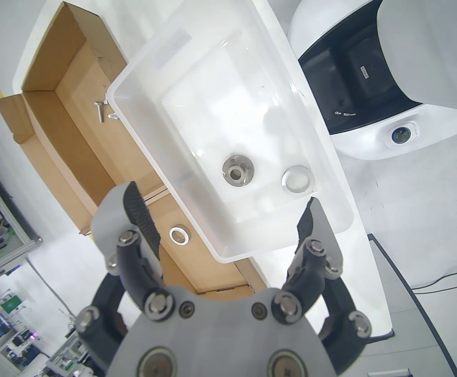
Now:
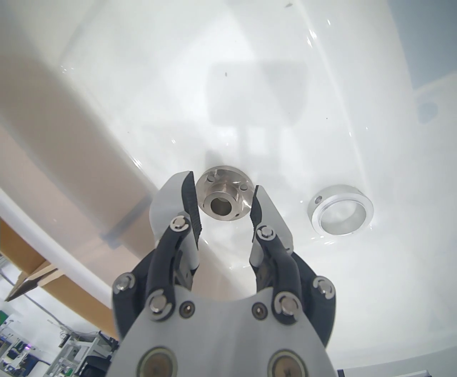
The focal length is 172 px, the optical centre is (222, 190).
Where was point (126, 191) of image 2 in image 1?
[186, 163]
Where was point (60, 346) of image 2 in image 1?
[66, 336]
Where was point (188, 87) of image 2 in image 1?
[224, 115]
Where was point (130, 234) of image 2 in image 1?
[188, 182]
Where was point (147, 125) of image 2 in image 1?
[201, 131]
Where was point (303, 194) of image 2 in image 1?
[279, 172]
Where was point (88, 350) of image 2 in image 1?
hidden
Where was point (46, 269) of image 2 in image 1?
hidden
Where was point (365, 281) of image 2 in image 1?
hidden
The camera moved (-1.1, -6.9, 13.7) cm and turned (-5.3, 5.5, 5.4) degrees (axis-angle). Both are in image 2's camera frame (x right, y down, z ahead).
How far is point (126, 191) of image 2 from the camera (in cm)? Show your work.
Match in image 1: (186, 163)
Lens distortion: small
Corrected for the turn = (186, 163) rotated by (5.3, -5.5, -5.4) degrees = (164, 150)
Disparity in y = 150 - 191 = -41 px
Pixels from centre = 150 - 190 = -40 px
Depth = (focal length · move down - pixels from centre · move ahead) / disparity = (172 · (-6.9) - (-40) · 13.7) / (-41) = (-1186.8 - (-548)) / (-41) = -638.8 / (-41) = 15.6 cm
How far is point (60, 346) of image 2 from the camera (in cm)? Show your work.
Match in image 1: (66, 336)
Lens distortion: too large to triangulate
Depth ≈ 282.0 cm
